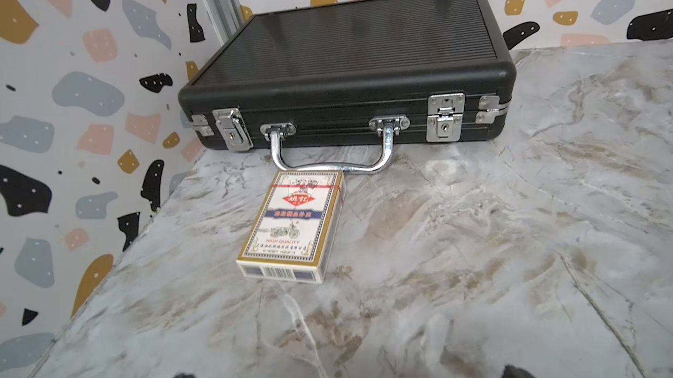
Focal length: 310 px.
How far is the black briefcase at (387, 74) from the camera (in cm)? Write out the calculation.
True size ≈ 28.9 cm
Edges: (179, 103), (511, 57)
Apparent size = √((511 - 179)² + (103 - 57)²) = 335 px
Distance from the camera = focal length × true size / apparent size = 310 × 28.9 / 335 = 26.7 cm
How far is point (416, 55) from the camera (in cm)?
27.0
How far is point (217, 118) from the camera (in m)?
0.294
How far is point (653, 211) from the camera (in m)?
0.208
